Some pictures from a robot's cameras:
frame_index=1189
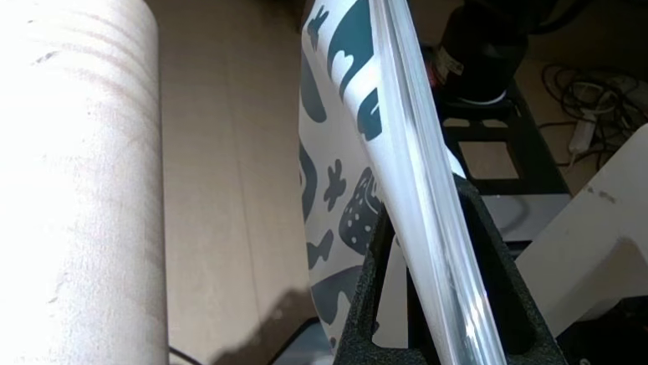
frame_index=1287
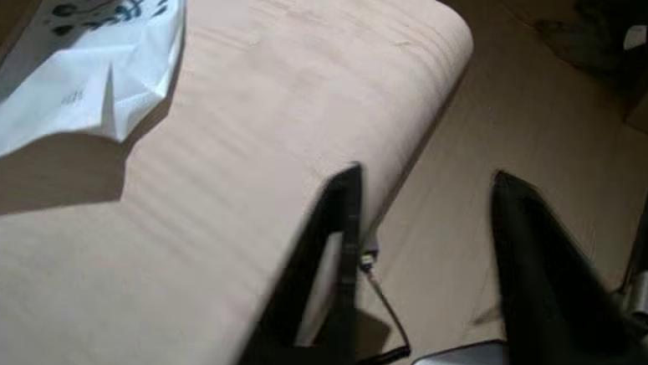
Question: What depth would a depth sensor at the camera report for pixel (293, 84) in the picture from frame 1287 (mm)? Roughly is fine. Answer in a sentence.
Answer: I'd estimate 370 mm.

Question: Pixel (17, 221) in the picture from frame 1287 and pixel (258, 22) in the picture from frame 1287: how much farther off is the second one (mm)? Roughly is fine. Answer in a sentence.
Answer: Pixel (258, 22) in the picture from frame 1287 is 116 mm farther back.

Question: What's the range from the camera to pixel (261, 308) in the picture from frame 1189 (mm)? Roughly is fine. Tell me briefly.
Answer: Roughly 1036 mm.

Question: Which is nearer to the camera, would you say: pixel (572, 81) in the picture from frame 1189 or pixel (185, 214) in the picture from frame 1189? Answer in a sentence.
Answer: Pixel (185, 214) in the picture from frame 1189 is closer.

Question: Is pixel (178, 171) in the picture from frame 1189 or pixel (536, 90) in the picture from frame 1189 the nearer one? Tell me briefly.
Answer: Pixel (178, 171) in the picture from frame 1189.

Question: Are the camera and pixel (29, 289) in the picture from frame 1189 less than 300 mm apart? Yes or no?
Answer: yes

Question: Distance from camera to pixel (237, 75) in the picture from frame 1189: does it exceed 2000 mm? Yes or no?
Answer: no

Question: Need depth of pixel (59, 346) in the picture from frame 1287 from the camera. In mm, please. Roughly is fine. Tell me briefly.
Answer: 252 mm from the camera.

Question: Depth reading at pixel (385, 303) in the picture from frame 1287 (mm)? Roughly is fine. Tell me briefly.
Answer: About 1121 mm from the camera.

